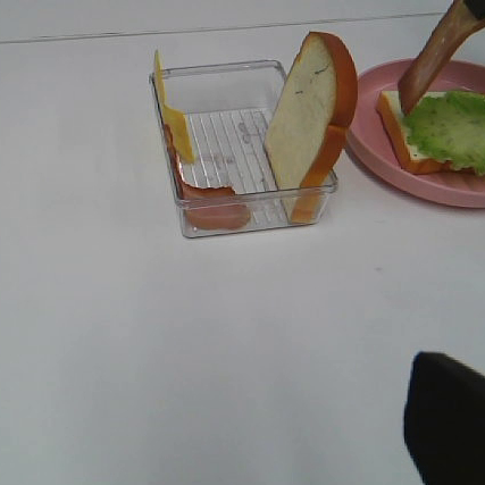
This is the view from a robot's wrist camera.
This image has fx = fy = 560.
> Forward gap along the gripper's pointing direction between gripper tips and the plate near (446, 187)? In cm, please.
Approx. 36.5 centimetres.
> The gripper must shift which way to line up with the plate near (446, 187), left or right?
The plate near (446, 187)? right.
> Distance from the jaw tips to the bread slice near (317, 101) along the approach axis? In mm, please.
Around 346 millimetres to go.
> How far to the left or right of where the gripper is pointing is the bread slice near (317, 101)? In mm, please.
Roughly 111 millimetres right.
